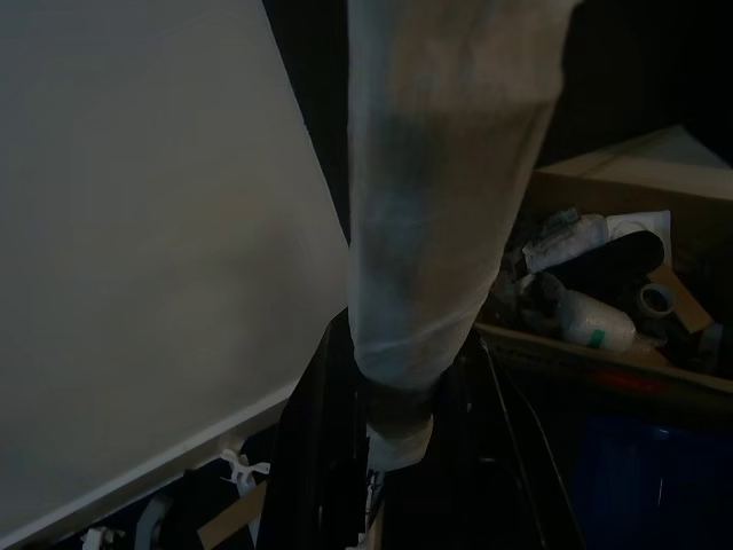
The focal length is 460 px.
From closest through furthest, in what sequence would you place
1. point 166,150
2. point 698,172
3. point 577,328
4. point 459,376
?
point 459,376
point 166,150
point 577,328
point 698,172

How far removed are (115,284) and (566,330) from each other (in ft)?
1.905

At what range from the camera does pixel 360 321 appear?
0.068 metres

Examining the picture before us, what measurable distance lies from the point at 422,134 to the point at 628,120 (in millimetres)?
1021

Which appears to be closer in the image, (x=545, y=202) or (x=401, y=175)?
(x=401, y=175)

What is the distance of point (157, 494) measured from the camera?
2.755 ft

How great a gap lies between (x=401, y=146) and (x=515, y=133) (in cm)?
1.9

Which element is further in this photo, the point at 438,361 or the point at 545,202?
the point at 545,202

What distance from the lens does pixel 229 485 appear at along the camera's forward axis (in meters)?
0.833

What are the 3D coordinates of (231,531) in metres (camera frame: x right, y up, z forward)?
(-0.234, -0.438, 0.790)

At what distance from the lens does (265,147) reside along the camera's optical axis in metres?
0.407

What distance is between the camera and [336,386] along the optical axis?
6.9 centimetres

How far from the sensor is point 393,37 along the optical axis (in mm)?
62

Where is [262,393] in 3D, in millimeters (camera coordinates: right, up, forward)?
(-173, -193, 763)

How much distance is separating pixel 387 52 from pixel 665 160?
3.569 feet

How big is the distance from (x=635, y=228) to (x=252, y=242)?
2.076ft

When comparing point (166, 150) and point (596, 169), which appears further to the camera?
point (596, 169)

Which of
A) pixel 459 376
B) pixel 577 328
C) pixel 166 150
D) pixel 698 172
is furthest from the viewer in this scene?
pixel 698 172

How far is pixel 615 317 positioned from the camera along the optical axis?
0.639 m

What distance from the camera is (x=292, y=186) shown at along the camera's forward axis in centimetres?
45.7

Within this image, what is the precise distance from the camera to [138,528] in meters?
0.797

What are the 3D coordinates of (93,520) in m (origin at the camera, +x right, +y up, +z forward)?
(-0.499, -0.444, 0.832)

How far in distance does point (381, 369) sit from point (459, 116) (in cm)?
4.1
